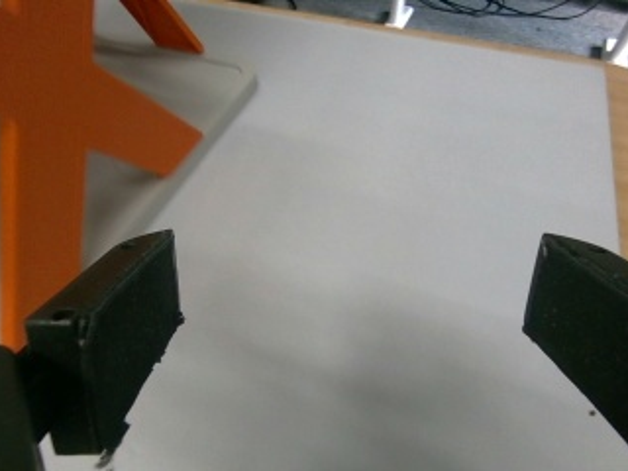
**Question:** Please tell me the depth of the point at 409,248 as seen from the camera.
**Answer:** 21.1 cm

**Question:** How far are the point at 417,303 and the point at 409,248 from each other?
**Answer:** 3.1 cm

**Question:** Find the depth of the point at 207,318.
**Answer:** 18.6 cm

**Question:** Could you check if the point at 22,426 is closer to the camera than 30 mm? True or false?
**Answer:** False

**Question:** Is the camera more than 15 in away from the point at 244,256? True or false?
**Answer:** False

